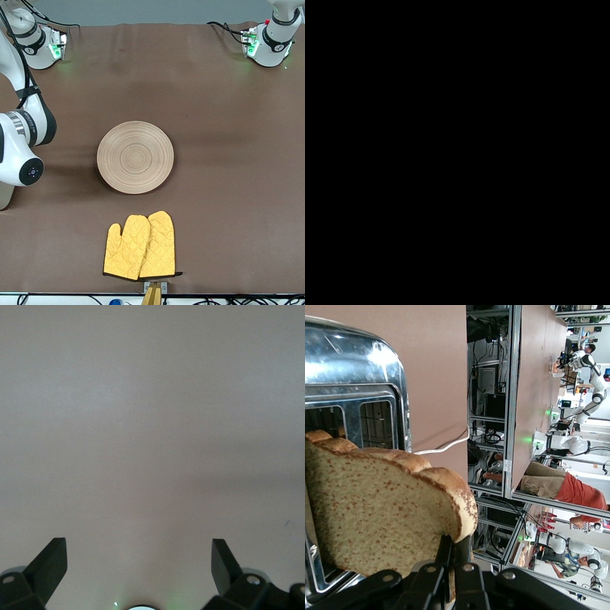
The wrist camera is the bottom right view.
From where this photo was taken, how far away is the slice at [381, 508]? Tell me briefly. Answer: The slice at [381, 508] sits 0.171 m from the camera.
The spot at pixel [532, 453] — depth? Tell me briefly. Answer: From the viewpoint of this photo, the spot at pixel [532, 453] is 1.986 m away.
Measure the straight-line distance from the slice at [381, 508] to the spot at pixel [449, 577]. Tell me briefly. Answer: The distance from the slice at [381, 508] to the spot at pixel [449, 577] is 0.068 m.
